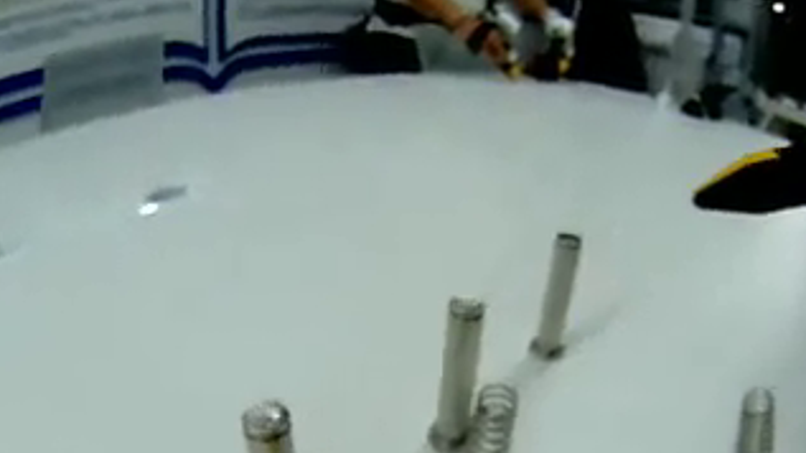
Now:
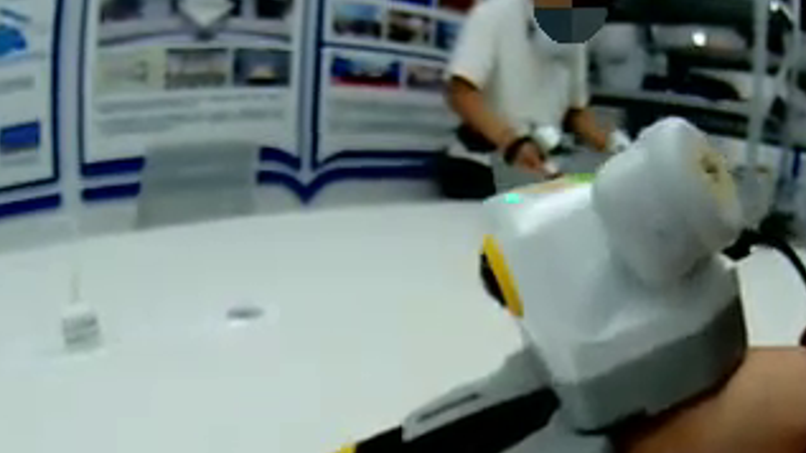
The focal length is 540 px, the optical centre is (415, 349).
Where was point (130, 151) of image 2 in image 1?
[29, 64]
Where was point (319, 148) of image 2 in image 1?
[226, 38]
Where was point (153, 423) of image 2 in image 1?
[65, 337]
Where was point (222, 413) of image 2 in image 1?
[149, 310]
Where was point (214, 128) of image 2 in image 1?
[116, 28]
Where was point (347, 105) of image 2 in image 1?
out of view
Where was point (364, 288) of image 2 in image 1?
[298, 157]
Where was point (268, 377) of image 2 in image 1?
[200, 261]
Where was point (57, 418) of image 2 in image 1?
out of view
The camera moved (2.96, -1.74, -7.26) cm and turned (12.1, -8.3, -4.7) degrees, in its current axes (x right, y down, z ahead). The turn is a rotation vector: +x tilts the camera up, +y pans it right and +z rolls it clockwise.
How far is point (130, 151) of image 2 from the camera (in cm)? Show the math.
Match in image 1: (29, 64)
Lens distortion: too large to triangulate
Depth by eye ≈ 182.6 cm
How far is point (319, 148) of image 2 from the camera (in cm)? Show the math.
Match in image 1: (226, 38)
Lens distortion: too large to triangulate
Depth by eye ≈ 232.1 cm
